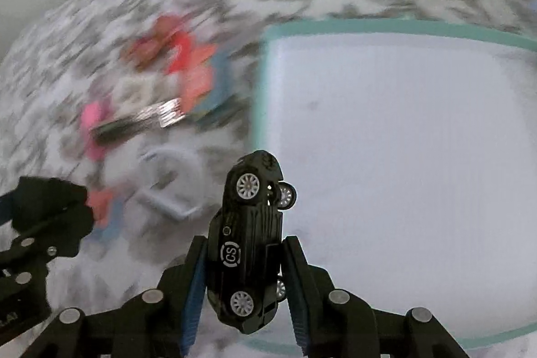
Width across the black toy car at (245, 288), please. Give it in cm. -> around 2.8 centimeters
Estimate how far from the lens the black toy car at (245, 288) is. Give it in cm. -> around 9.7 centimeters
